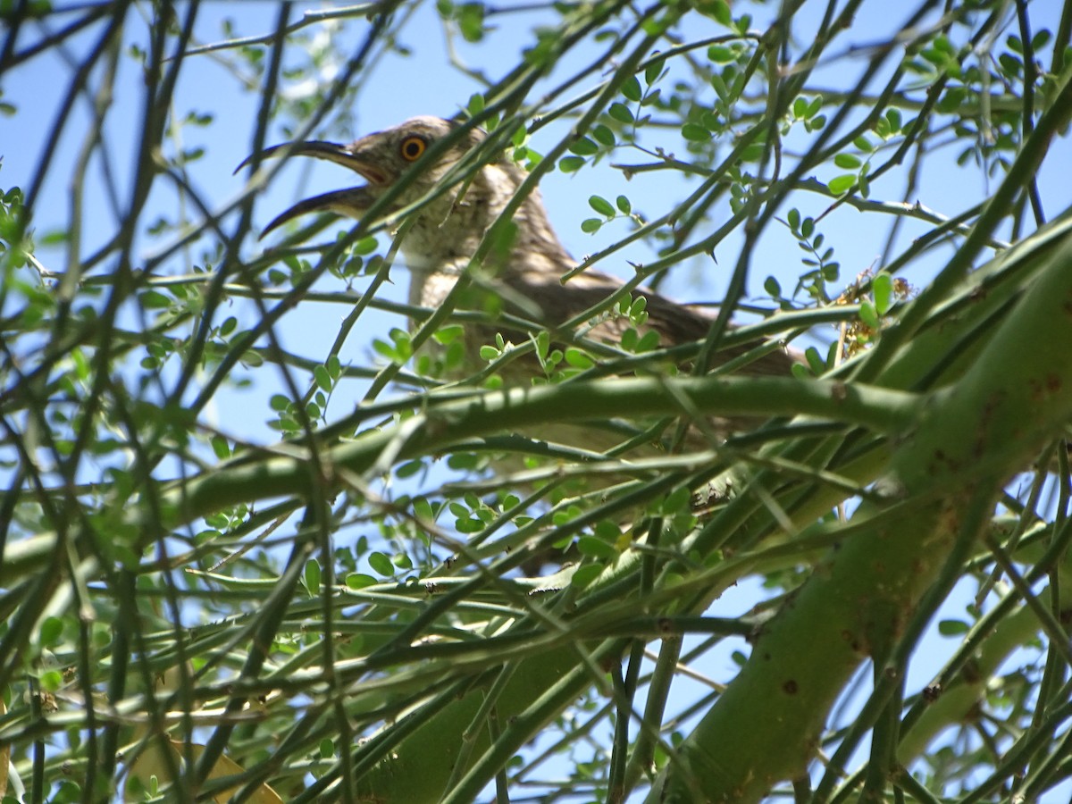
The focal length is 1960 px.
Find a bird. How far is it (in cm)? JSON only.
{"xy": [463, 231], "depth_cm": 45.6}
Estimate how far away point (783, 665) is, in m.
0.245
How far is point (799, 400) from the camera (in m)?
0.228
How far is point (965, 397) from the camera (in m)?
0.239
